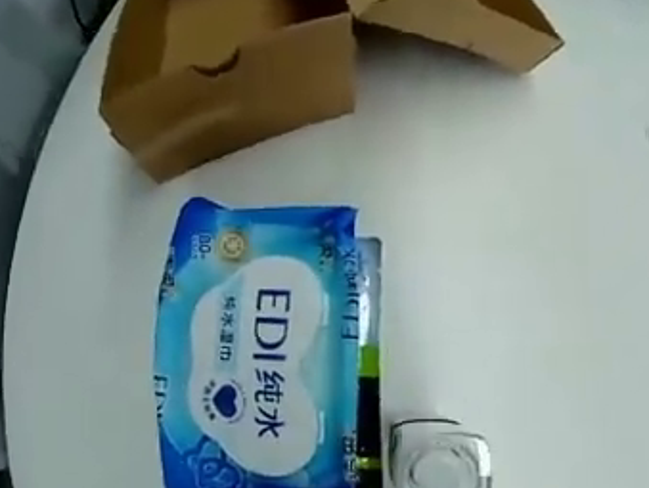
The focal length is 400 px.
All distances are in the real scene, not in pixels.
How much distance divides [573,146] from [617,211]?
6.0cm

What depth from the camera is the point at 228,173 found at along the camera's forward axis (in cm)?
28.1

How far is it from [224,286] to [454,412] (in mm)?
146

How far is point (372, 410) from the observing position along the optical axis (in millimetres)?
210

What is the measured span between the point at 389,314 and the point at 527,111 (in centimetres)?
18.6

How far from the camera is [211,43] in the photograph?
333mm

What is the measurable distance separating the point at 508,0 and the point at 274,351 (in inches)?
12.54

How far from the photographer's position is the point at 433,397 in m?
0.211

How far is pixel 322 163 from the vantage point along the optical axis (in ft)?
0.893

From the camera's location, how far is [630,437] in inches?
7.03

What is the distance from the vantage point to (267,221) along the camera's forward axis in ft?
0.709

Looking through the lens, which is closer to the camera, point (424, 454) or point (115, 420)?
point (424, 454)

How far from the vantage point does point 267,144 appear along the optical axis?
11.23 inches

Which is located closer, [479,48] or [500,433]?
[500,433]

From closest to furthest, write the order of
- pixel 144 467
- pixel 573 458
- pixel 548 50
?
pixel 573 458 → pixel 144 467 → pixel 548 50

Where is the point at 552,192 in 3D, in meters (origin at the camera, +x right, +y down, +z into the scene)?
(0.151, -0.040, 0.243)

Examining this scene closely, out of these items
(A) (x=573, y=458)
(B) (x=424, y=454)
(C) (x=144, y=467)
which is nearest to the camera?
(B) (x=424, y=454)

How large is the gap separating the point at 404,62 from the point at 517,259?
0.591 feet

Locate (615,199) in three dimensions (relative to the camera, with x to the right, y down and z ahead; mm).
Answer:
(203, -40, 235)

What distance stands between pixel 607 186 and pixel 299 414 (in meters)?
0.256

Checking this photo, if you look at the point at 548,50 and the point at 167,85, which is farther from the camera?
the point at 548,50

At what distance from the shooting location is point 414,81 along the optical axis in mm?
289

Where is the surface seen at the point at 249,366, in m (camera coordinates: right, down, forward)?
(-0.040, 0.059, 0.197)
